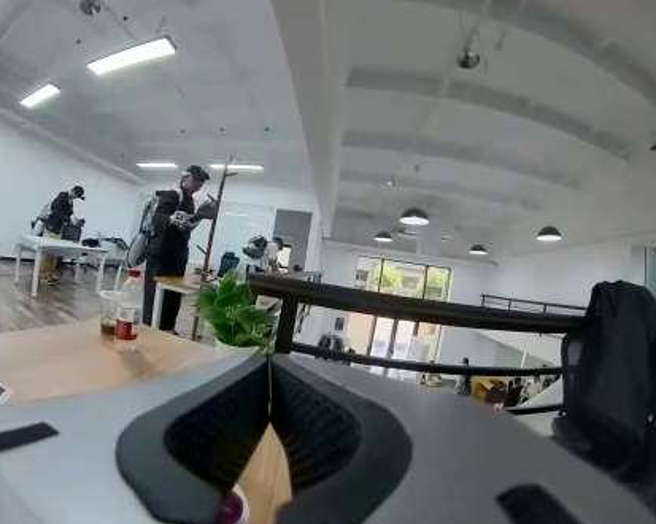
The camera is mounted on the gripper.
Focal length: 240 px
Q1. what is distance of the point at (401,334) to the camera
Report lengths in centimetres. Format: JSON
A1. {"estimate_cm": 531.0}

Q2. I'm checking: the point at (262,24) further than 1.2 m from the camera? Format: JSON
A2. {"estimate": true}

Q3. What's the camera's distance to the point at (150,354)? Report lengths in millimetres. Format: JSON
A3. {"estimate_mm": 492}

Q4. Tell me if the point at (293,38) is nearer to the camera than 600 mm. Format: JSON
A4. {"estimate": false}

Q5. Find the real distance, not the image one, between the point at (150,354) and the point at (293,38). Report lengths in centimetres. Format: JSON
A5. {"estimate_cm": 137.5}

